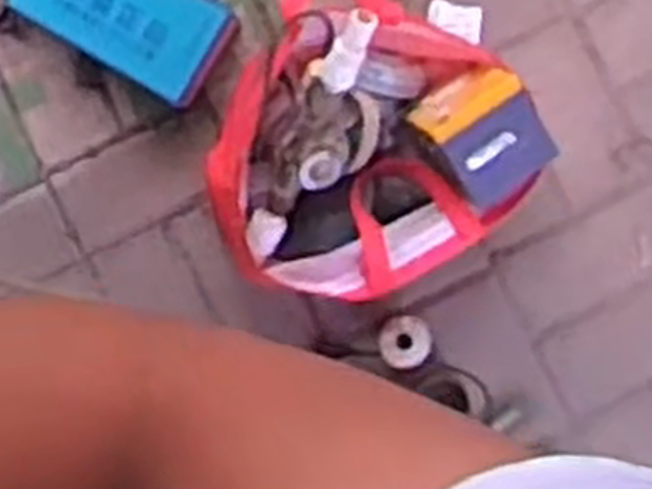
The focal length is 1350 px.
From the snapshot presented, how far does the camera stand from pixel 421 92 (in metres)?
1.38

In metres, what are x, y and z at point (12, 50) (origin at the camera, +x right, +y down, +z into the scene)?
(-0.340, -0.211, 1.449)

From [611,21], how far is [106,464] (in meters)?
1.17

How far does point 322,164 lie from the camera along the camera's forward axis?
132.3cm

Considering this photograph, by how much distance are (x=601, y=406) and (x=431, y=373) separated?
0.19 meters

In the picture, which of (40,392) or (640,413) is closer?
(40,392)

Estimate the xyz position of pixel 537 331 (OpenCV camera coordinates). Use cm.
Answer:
(22.6, 9.3, 146.5)

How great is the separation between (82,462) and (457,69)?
1031 mm

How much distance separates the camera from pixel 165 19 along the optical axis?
1395 mm

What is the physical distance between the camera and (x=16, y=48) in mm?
1449

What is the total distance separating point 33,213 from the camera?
57.52 inches

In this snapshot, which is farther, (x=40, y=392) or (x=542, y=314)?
(x=542, y=314)

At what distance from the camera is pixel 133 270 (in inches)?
57.88

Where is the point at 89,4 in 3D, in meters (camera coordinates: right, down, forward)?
(-0.248, -0.252, 1.401)

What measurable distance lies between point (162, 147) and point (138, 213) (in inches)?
3.03

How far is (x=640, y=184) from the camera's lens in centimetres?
148.3

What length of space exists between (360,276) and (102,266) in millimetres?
305

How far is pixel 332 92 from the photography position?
1.26 meters

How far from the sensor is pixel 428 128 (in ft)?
4.36

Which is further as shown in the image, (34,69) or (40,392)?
(34,69)

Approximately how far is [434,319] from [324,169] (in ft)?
0.74
